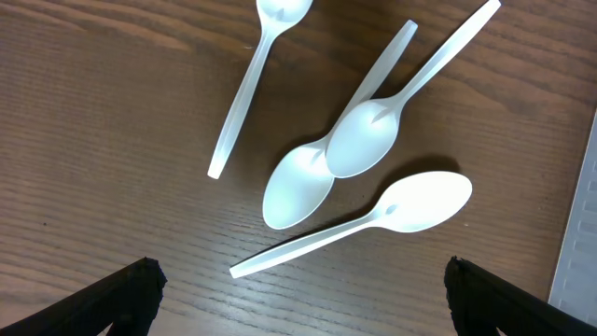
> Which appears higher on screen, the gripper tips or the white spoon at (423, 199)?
The white spoon at (423, 199)
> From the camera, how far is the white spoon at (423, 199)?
19.6 cm
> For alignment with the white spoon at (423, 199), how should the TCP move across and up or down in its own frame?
Right 8.0 cm, down 3.2 cm
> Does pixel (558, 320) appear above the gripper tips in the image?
No
